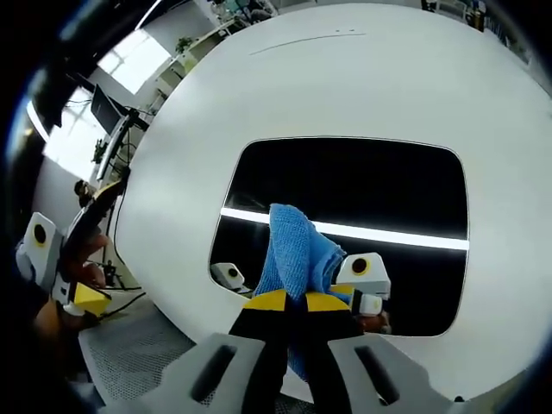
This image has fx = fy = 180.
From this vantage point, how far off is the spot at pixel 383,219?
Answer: 0.123 m
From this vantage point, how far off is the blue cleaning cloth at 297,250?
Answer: 0.111 m
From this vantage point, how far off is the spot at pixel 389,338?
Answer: 0.093 m
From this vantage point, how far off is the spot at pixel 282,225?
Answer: 0.121 m
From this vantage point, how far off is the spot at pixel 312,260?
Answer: 0.111 m
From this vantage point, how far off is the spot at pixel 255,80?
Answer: 0.266 m
